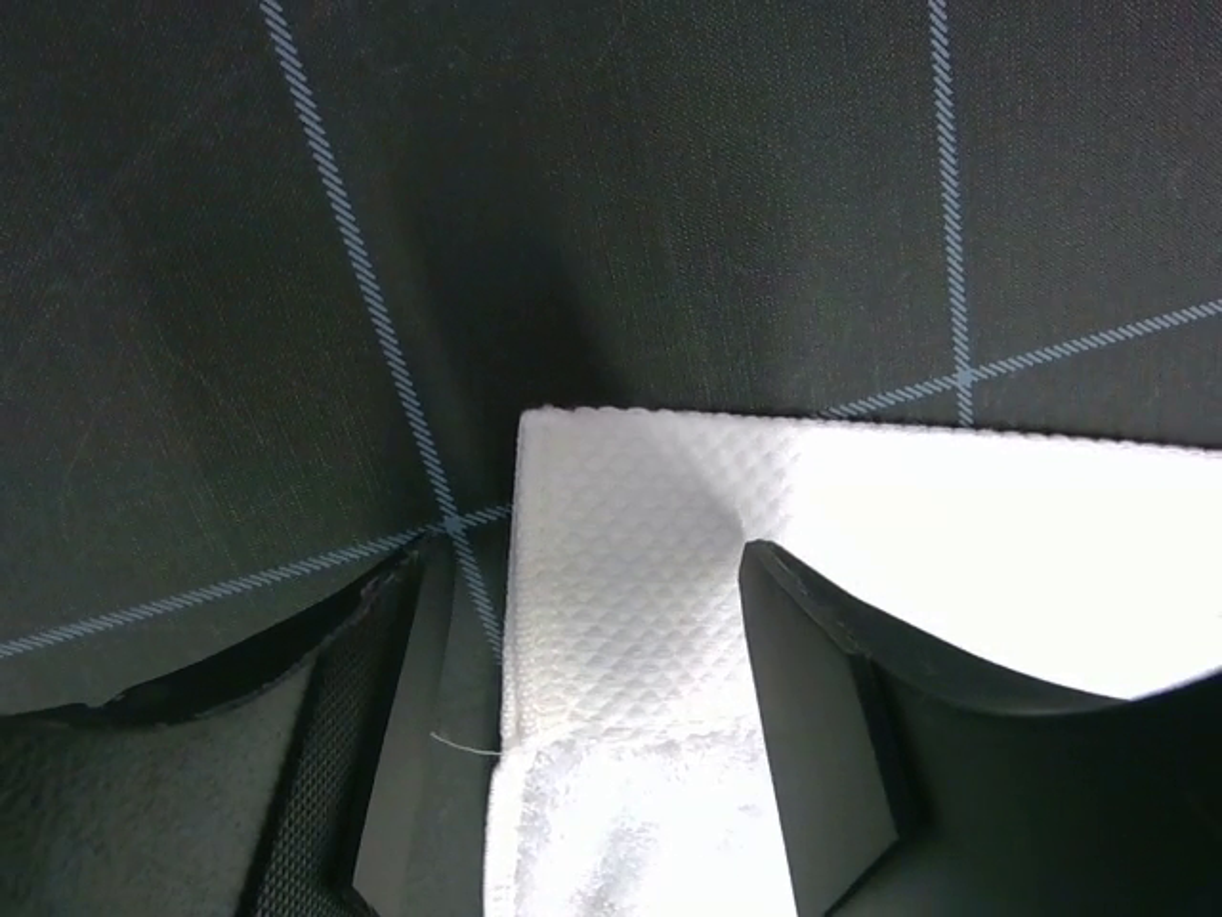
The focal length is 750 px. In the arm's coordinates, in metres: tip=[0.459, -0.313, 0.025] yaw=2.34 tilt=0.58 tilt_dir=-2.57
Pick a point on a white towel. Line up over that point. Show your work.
White towel: pixel (1054, 554)
Where the gripper would land: (592, 541)
Gap right in the image: about 0.107 m
Gap up in the image: about -0.009 m
Image right, in the arm's axes = (cos(yaw), sin(yaw)) = (cos(2.34), sin(2.34)) = (-0.696, 0.718)
Image up, in the arm's axes = (-sin(yaw), cos(yaw)) = (-0.718, -0.696)
Move = gap right * image right + gap up * image up = 0.107 * (-0.696, 0.718) + (-0.009) * (-0.718, -0.696) = (-0.068, 0.083) m
Target = tip + move = (0.459, -0.313) + (-0.068, 0.083) = (0.391, -0.230) m
Distance to move = sqrt((-0.068)^2 + 0.083^2) = 0.107 m
Lined up already (within 0.02 m)? 0.107 >= 0.02, so no
